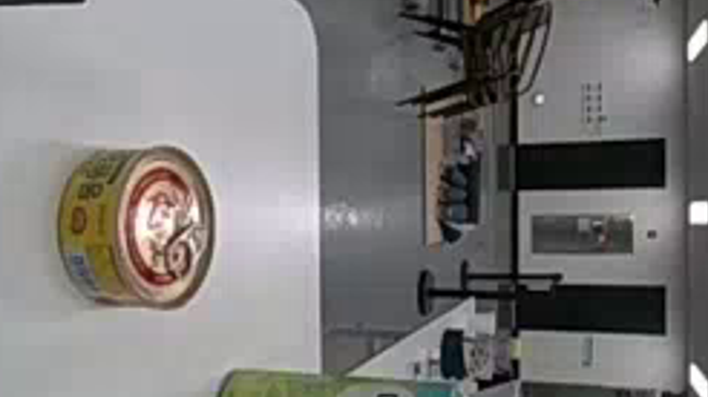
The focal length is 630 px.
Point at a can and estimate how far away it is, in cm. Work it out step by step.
Pixel: (133, 220)
Edge pixels: (136, 151), (136, 303)
Size in the image = 303 − 151 = 152 px
Physical size ≈ 6.7 cm
Depth = focal length × physical size / size in the image = 630 × 6.7 / 152 = 27.8 cm
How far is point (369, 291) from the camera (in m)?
3.42
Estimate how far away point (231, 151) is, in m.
0.41
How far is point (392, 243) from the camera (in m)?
3.83
